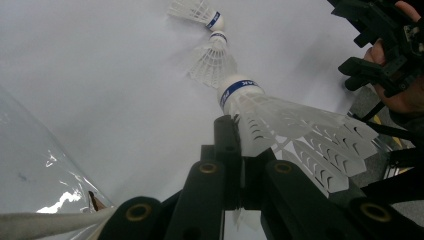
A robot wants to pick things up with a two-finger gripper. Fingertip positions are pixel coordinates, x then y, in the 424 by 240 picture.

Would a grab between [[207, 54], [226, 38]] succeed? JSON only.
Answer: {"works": true}

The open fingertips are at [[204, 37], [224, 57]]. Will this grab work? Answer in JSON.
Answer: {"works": true}

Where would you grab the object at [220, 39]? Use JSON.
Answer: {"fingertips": [[202, 57], [229, 34]]}

